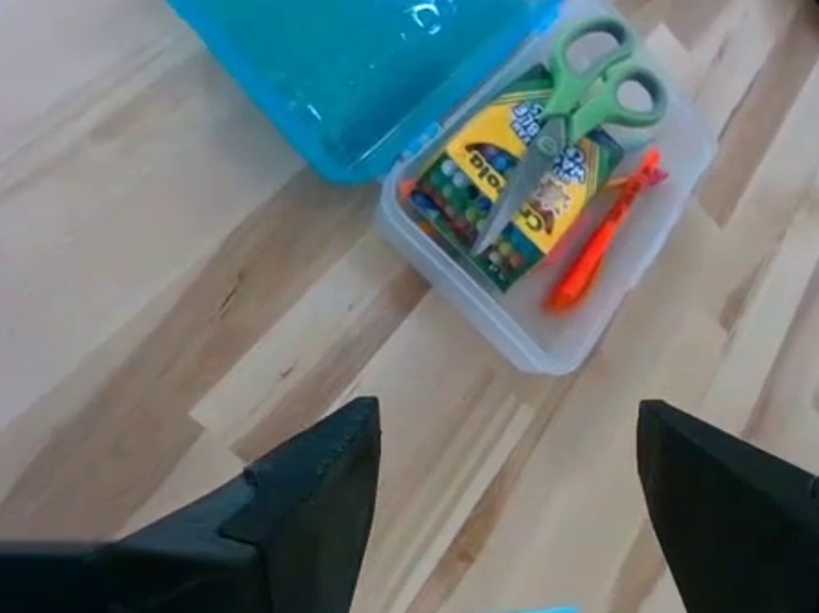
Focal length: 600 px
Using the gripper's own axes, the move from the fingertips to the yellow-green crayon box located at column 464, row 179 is 1.2cm to the left, 2.3cm up and 20.2cm forward.
